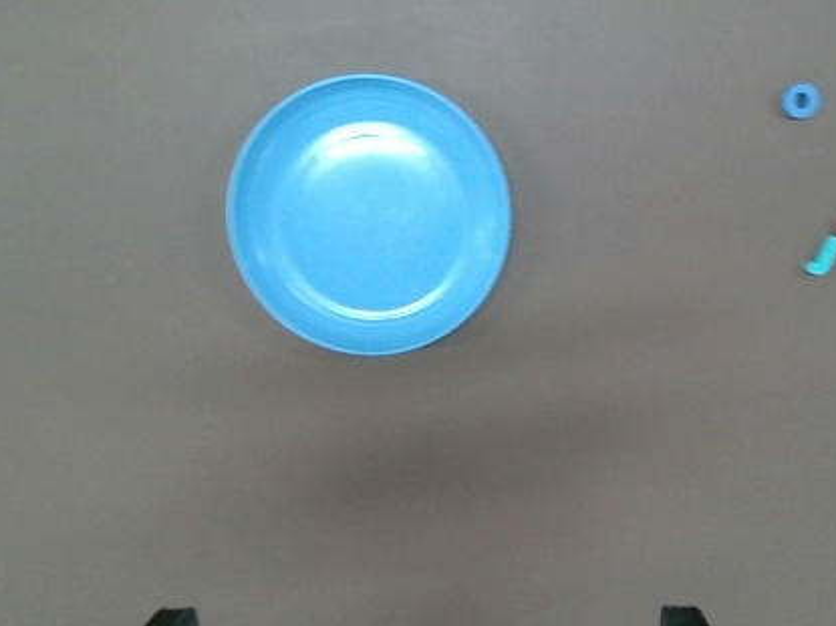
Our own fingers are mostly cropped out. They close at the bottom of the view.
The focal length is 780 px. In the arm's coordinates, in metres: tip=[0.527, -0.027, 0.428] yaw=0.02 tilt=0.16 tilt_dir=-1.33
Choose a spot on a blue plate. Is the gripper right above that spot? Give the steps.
Blue plate: at (369, 200)
Where the gripper would land: (447, 276)
Offset right in the picture ~ -0.054 m
Offset up in the picture ~ 0.057 m
Picture right, in the arm's axes = (cos(yaw), sin(yaw)) = (cos(0.02), sin(0.02)) = (1.000, 0.020)
Picture up, in the arm's axes = (-sin(yaw), cos(yaw)) = (-0.020, 1.000)
Move = offset right * picture right + offset up * picture up = -0.054 * (1.000, 0.020) + 0.057 * (-0.020, 1.000) = (-0.055, 0.056) m
Target = tip + move = (0.527, -0.027) + (-0.055, 0.056) = (0.472, 0.029) m
Length of the move = sqrt((-0.055)**2 + 0.056**2) = 0.078 m
Lined up (within 0.02 m)? 0.078 >= 0.02, so no
